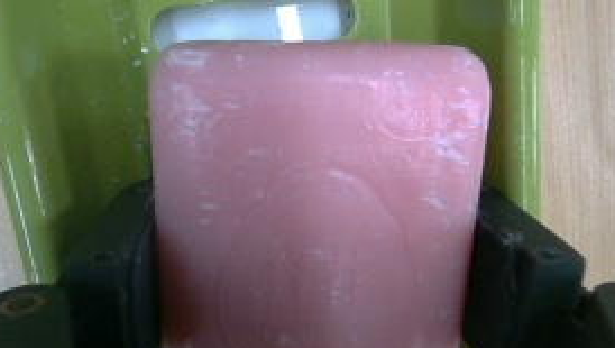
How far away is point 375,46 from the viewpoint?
0.214 feet

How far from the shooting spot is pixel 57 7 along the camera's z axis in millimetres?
81

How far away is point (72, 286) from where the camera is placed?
0.060 metres

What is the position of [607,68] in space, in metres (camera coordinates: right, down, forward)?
(0.076, -0.027, 0.130)

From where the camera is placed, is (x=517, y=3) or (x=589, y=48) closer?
(x=517, y=3)

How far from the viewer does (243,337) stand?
2.66 inches

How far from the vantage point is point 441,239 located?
6.8 cm

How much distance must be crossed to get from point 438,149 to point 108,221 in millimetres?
48

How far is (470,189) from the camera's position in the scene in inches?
2.67

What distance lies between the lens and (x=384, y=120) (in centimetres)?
6.3

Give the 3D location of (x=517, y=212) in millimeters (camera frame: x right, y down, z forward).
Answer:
(34, 6, 82)

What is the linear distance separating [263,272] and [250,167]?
1.4 centimetres

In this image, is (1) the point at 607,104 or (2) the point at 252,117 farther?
(1) the point at 607,104

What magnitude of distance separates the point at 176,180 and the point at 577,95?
0.110 meters

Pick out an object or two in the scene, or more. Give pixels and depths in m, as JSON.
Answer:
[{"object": "green dish", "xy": [12, 97], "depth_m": 0.071}]

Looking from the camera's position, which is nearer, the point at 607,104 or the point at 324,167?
the point at 324,167

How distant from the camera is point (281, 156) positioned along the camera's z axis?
0.063 m
